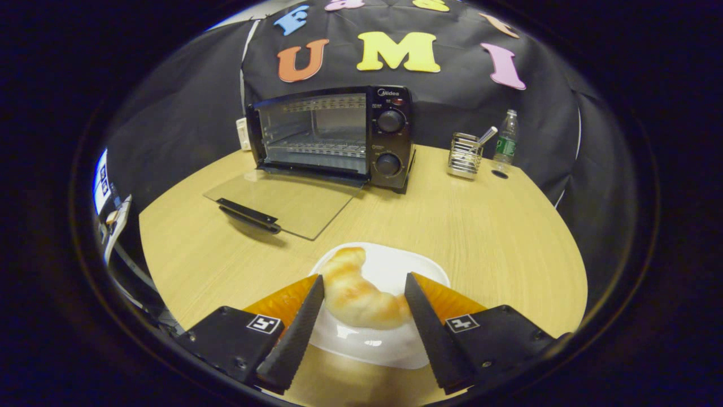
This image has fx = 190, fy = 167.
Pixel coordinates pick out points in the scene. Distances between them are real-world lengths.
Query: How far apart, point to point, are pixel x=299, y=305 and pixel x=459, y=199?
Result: 32.9 cm
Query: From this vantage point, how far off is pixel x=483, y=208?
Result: 28.7 cm
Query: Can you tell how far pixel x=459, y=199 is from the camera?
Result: 31.6 cm
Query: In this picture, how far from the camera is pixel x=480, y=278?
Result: 16.3 cm
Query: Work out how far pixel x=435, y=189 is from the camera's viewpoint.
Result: 34.6 cm
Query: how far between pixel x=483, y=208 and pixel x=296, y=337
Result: 35.1 cm
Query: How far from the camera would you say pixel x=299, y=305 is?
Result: 9.3 cm
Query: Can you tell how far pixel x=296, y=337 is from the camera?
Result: 6.5 cm
